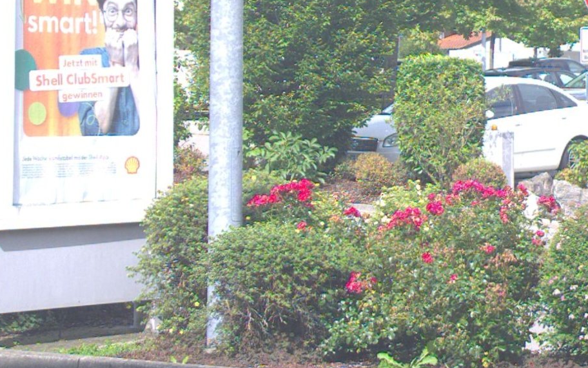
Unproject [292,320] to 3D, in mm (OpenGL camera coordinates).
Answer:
(-7, -718, -11768)

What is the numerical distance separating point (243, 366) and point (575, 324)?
1.98 m

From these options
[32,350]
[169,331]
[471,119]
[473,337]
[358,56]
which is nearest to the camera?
[473,337]

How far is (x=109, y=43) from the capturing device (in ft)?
44.6

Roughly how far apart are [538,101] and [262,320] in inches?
728

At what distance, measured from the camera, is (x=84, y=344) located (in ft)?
44.9

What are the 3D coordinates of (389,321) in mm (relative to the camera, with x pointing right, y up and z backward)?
(505, -722, -11661)

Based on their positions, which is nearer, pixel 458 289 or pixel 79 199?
pixel 458 289

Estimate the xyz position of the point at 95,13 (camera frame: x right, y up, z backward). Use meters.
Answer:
(-1.21, 1.03, -13.52)

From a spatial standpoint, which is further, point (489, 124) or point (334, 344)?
point (489, 124)

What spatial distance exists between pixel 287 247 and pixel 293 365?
2.00 ft

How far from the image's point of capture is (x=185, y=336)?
13.5 metres

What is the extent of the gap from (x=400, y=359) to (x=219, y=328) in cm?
157

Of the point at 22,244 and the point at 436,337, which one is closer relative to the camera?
the point at 436,337

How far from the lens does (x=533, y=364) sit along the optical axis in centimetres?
1085

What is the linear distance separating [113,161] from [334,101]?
1373 centimetres

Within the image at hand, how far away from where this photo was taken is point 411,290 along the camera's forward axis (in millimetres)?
11652

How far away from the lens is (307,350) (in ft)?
38.5

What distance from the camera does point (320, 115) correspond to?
26.6 m

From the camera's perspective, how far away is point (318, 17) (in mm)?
26213

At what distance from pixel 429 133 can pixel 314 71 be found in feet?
7.60

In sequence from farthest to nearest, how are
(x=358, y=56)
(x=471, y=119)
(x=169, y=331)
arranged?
(x=358, y=56) > (x=471, y=119) > (x=169, y=331)

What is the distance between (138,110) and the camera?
45.0 ft
